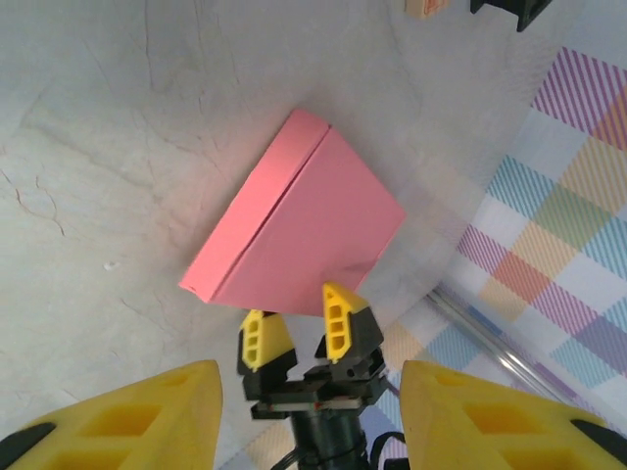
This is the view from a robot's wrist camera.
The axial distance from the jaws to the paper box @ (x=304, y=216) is 0.166 m.
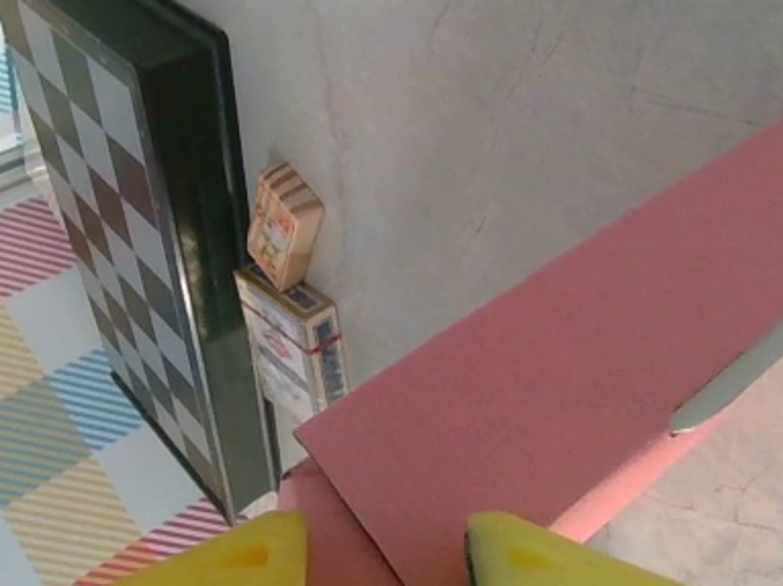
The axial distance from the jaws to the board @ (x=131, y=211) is 0.311 m.
